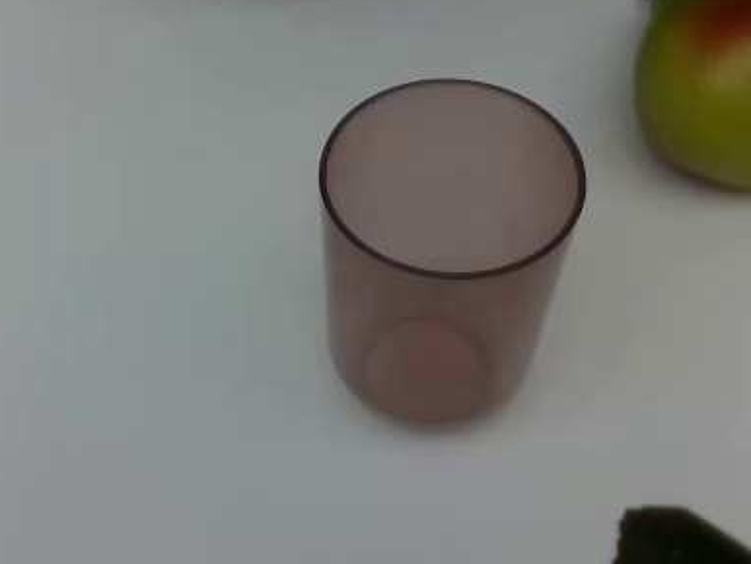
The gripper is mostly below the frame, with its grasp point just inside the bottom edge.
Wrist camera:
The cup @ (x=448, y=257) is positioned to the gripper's right.
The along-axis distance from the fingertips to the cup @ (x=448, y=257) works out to 25 cm.
